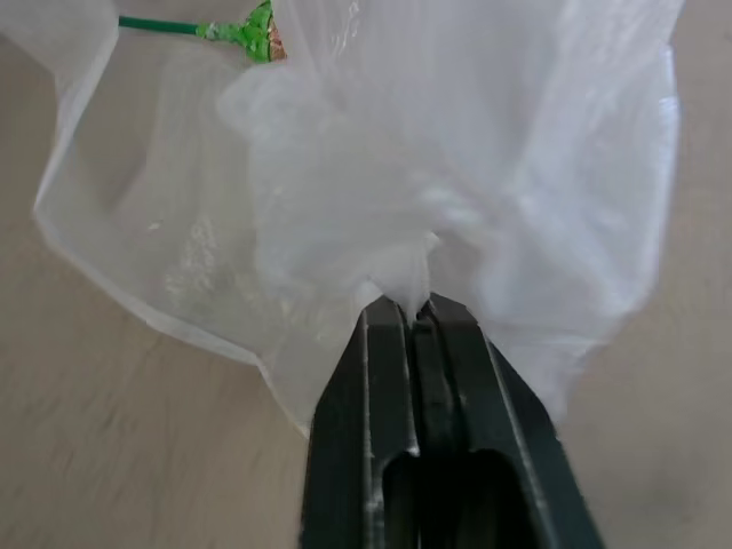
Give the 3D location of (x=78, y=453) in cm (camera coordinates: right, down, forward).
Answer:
(-8.8, 5.6, 13.9)

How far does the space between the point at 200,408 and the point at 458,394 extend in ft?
0.32

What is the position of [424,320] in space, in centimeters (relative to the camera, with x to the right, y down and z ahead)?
(1.1, 0.8, 7.8)

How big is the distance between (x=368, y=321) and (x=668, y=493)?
0.310 ft

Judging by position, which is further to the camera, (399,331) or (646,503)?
(646,503)

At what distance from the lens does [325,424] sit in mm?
60

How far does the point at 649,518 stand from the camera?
0.359ft

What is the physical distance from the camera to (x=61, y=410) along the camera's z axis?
0.14 m

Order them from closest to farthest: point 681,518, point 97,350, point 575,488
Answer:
point 575,488 < point 681,518 < point 97,350

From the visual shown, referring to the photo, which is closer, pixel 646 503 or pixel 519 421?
pixel 519 421

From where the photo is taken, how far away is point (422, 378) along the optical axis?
6.6 centimetres

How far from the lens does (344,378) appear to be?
6.6 centimetres

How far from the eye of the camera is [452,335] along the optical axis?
0.07m

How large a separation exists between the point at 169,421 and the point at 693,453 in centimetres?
14.4

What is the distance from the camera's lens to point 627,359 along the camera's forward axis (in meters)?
0.12

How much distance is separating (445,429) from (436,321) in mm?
21

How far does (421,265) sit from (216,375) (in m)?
0.08

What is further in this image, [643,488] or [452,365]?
[643,488]

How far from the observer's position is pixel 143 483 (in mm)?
133

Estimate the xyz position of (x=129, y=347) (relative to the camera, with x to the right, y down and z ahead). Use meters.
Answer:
(-0.075, 0.024, 0.147)

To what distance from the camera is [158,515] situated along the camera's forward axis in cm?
12.9

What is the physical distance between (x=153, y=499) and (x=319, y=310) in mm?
77

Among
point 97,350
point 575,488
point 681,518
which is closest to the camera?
point 575,488
